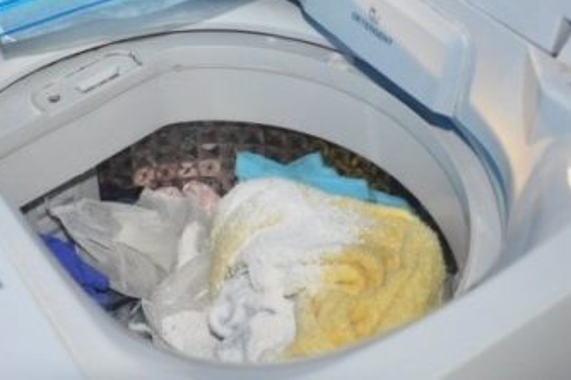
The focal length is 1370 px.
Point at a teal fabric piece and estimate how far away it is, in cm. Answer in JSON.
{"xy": [313, 177], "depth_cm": 107.1}
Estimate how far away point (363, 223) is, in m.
0.945
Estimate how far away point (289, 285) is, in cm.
89.5
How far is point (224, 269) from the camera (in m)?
0.946
